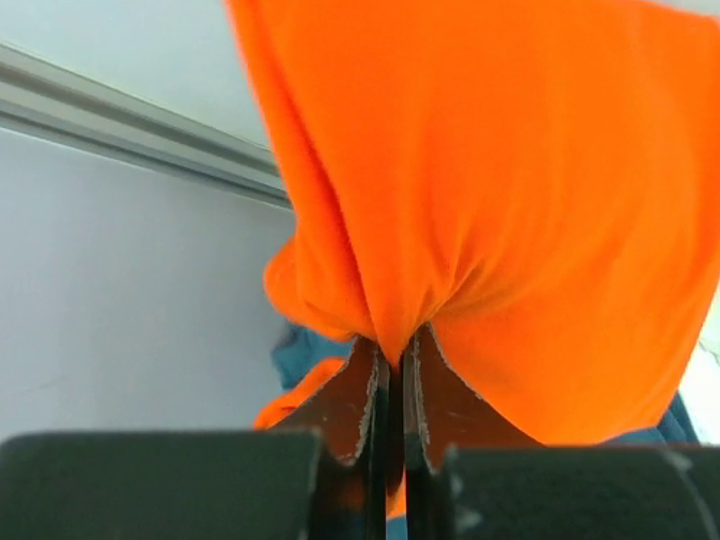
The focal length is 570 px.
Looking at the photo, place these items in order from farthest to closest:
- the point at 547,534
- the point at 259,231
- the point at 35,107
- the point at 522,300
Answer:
the point at 259,231
the point at 35,107
the point at 522,300
the point at 547,534

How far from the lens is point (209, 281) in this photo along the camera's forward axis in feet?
1.320

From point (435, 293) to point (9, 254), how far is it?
25.7 centimetres

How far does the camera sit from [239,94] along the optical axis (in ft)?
1.146

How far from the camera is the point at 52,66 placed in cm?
29.9

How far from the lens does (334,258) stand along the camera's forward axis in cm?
11.4

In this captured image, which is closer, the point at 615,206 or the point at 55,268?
the point at 615,206

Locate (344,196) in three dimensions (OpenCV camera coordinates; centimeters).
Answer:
(-0.3, -1.4, 11.2)

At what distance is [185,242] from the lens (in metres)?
0.390

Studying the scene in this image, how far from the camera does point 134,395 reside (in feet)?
1.123

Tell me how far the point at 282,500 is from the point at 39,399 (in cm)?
31.2

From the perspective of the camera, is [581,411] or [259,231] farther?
[259,231]

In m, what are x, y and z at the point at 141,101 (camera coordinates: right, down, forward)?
(-0.129, -0.100, 0.343)

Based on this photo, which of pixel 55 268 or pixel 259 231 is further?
pixel 259 231

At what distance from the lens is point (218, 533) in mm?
32

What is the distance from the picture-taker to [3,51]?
280 mm

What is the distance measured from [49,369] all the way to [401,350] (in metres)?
0.254

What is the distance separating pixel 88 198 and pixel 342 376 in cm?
28.4

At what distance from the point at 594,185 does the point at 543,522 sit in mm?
142

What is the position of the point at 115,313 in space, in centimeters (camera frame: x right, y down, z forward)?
(-14.1, 2.5, 34.0)

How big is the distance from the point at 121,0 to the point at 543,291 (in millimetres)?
222

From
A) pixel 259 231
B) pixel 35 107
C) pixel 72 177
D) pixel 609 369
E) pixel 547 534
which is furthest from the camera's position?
pixel 259 231

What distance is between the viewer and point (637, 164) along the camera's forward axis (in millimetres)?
166
